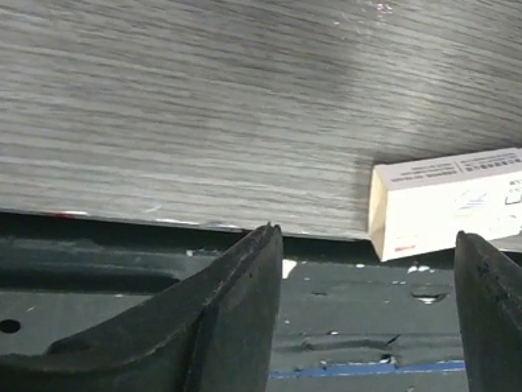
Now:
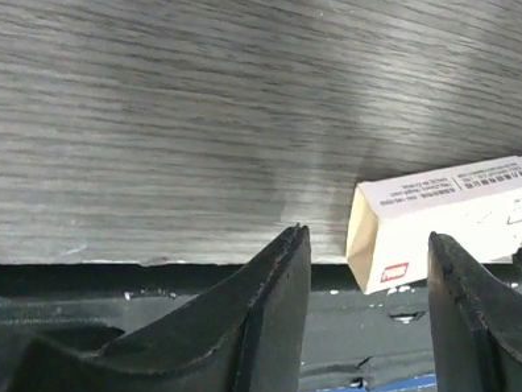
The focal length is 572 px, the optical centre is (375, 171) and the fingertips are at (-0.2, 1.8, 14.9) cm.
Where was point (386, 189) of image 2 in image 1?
[398, 170]
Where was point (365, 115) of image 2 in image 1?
[378, 106]
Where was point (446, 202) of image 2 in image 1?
[448, 181]
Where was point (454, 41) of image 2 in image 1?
[447, 46]
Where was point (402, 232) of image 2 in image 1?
[410, 205]
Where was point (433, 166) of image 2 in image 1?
[440, 154]
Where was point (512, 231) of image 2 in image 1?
[510, 211]
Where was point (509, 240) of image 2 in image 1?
[509, 221]
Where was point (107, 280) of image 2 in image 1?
[175, 237]
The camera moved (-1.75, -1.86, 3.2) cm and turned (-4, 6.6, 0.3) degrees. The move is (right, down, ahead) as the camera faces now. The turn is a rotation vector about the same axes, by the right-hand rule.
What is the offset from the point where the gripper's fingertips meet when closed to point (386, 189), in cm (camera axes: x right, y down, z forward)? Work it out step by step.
Match in image 1: (398, 170)
Lens distortion: small
Corrected for the turn = (398, 170) rotated by (4, -6.6, -0.3) degrees = (332, 130)
Shift in y = 130 - 189 = -59 px
Pixels from centre = 130 - 171 = -41 px
Depth = (focal length × move down - pixels from centre × move ahead) / shift = (572 × (-1.86) - (-41) × 3.2) / (-59) = (-1063.92 - (-131.2)) / (-59) = -932.72 / (-59) = 15.8 cm
Right of the camera = (x - centre x) × depth / focal length = (386 - 375) × 15.8 / 572 = 0.3 cm
Down from the camera = (y - centre y) × depth / focal length = (189 - 171) × 15.8 / 572 = 0.5 cm
Offset = (right, down, depth) - fingertips = (0.3, 0.5, 15.8) - (-0.2, 1.8, 14.9) = (0.5, -1.3, 0.9) cm
If I closed now, would that point be between the fingertips? maybe
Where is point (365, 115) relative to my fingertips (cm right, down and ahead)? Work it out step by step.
Match in image 1: (378, 106)
Lens distortion: small
Corrected for the turn = (378, 106) rotated by (4, -6.6, -0.3) degrees = (311, 65)
Shift in x = 311 - 365 = -54 px
Pixels from centre = 311 - 375 = -64 px
Depth = (focal length × move right - pixels from centre × move ahead) / shift = (572 × (-1.75) - (-64) × 3.2) / (-54) = (-1001 - (-204.8)) / (-54) = -796.2 / (-54) = 14.7 cm
Right of the camera = (x - centre x) × depth / focal length = (365 - 375) × 14.7 / 572 = -0.3 cm
Down from the camera = (y - centre y) × depth / focal length = (115 - 171) × 14.7 / 572 = -1.4 cm
Offset = (right, down, depth) - fingertips = (-0.3, -1.4, 14.7) - (-0.2, 1.8, 14.9) = (-0.1, -3.2, -0.2) cm
If I closed now, would that point be between the fingertips? no
